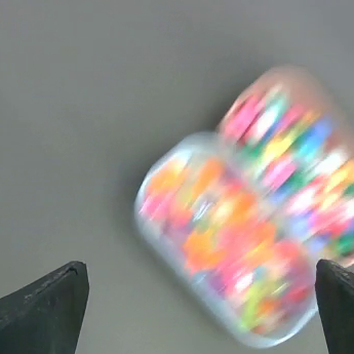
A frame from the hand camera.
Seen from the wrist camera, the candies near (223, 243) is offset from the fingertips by 2.2 centimeters right.
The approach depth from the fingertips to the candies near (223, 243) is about 14.5 centimeters.
